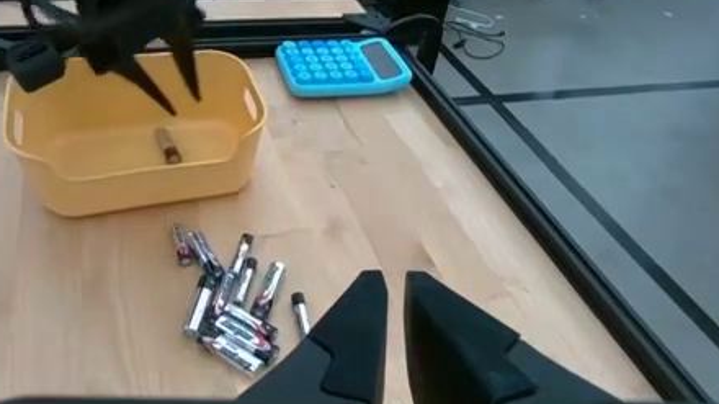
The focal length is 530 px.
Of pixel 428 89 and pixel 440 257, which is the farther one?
pixel 428 89

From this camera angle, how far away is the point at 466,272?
1.510 ft

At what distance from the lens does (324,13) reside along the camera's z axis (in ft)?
2.615

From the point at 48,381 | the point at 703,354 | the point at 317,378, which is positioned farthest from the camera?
the point at 703,354

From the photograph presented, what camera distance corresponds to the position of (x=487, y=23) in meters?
3.066

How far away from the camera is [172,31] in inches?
15.25

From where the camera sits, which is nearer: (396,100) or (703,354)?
(396,100)

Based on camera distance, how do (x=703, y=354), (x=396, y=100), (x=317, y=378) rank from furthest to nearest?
(x=703, y=354)
(x=396, y=100)
(x=317, y=378)

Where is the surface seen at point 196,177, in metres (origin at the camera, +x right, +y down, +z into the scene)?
(-0.139, -0.021, 0.448)

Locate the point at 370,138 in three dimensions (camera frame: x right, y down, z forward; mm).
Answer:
(11, -70, 588)

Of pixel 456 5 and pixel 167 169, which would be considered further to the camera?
pixel 456 5

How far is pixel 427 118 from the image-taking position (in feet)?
2.077

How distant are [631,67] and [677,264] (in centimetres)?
150.8

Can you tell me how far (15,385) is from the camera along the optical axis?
33.2 centimetres

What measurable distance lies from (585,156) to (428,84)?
5.678 feet

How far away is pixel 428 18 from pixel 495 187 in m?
0.312

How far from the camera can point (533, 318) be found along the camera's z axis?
0.434 meters

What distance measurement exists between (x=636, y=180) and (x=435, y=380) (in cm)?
229.0

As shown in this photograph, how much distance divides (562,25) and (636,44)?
1.412 feet

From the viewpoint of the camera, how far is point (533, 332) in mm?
423

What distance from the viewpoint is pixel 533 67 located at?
271.2 cm

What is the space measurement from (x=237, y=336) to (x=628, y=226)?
182.4 centimetres

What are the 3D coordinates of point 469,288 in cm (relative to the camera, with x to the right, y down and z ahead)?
(9.2, 7.2, 44.8)
